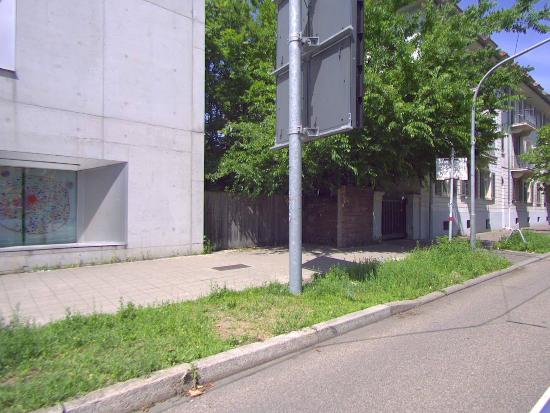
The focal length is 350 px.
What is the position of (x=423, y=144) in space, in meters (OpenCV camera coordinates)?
(5.37, -2.15, 12.48)

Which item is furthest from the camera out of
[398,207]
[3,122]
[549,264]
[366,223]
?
[398,207]

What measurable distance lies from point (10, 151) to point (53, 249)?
2.26m

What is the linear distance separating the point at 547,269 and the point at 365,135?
6.15 metres

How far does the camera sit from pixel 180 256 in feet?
33.7

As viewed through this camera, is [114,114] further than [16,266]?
Yes

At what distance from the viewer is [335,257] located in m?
10.2

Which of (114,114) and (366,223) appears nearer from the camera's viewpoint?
(114,114)

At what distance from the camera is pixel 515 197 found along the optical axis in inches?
1014

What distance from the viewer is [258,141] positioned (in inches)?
386

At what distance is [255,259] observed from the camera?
9668 mm

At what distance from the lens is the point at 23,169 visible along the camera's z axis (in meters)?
8.62

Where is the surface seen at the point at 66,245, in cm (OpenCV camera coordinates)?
(-506, 90, 888)

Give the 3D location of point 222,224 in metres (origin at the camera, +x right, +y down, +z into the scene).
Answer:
(-1.75, 0.58, 12.04)

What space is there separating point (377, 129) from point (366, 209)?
3.76 metres

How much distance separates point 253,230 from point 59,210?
235 inches

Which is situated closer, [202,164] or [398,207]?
[202,164]

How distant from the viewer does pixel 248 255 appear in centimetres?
1048

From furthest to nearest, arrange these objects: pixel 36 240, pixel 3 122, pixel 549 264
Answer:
pixel 549 264 > pixel 36 240 > pixel 3 122

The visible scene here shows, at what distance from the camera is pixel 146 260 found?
9639 millimetres

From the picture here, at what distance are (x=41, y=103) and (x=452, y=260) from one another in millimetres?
10479

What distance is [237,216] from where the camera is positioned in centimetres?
1240

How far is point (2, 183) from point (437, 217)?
55.2ft
